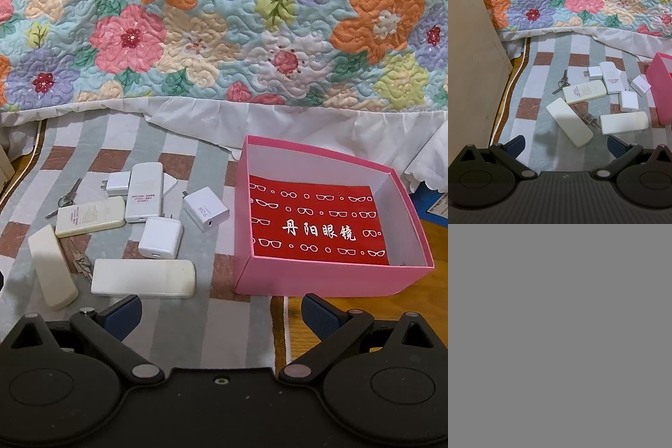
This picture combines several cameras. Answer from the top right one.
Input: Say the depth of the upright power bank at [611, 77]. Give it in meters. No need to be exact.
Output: 0.36
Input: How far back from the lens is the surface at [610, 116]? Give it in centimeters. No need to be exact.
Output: 31
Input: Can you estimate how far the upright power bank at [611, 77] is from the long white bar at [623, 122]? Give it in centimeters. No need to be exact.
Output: 14
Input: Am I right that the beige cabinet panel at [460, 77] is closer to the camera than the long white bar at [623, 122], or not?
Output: yes
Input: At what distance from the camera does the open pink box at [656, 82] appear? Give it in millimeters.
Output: 313
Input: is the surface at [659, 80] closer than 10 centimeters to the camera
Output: no
